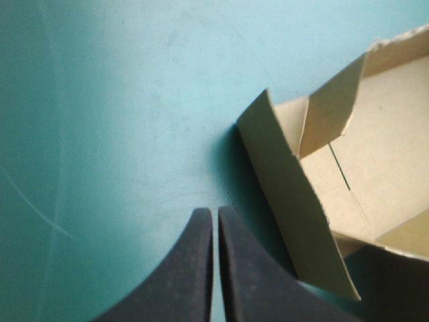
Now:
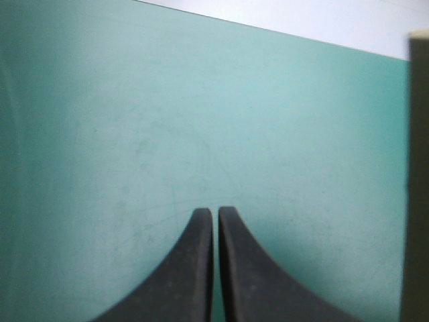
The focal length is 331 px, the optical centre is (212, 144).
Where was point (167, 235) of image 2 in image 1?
[200, 128]
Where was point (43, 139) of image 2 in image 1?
[69, 30]
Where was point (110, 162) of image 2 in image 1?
[138, 54]
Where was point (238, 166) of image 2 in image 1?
[274, 59]
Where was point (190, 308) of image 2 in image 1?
on the gripper
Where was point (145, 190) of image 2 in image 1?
[176, 83]
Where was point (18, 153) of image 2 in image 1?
[46, 45]
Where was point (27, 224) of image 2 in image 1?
[64, 114]
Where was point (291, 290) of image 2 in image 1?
on the gripper
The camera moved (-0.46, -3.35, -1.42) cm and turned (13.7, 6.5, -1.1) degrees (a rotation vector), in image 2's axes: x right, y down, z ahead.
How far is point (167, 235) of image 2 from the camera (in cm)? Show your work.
Match in image 1: (200, 128)
Lens distortion: small
Corrected for the turn = (200, 128) rotated by (-13.7, -6.5, 1.1) degrees = (161, 208)
Disparity in y = 208 - 235 = -27 px
Pixels from centre = 208 - 144 = 64 px
Depth = (focal length × move down - pixels from centre × move ahead) / disparity = (331 × (-3.35) - 64 × (-1.42)) / (-27) = (-1108.85 - (-90.88)) / (-27) = -1017.97 / (-27) = 37.7 cm
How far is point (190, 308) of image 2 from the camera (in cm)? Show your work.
Match in image 1: it moves with the camera, so can't triangulate
Estimated depth ≈ 6.2 cm
